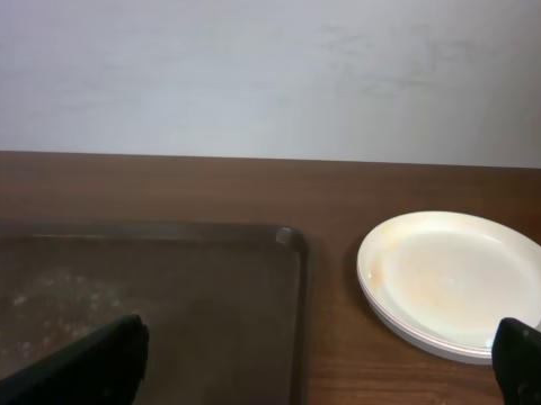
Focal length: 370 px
- How much more must the gripper move forward for its fingers to be level with the small black tray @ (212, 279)? Answer in centimeters. A rough figure will do. Tell me briefly.
- Approx. 22 cm.
- sideways move needed to align with the small black tray? Answer in centimeters. A rough figure will do. Tell me briefly.
- Something like 11 cm to the left.
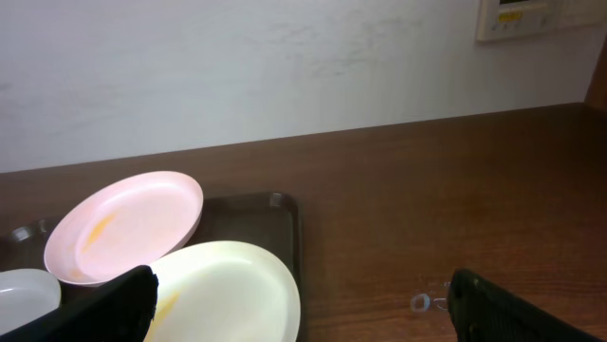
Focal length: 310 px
- How much more must the gripper move forward for its fingers to be level with the small black tray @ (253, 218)? Answer in centimeters. A rough figure will do. Tell me briefly.
- Approx. 27 cm.
- sideways move needed to align with the small black tray? Answer in centimeters. A rough figure will do. Tell me briefly.
- Something like 6 cm to the left.
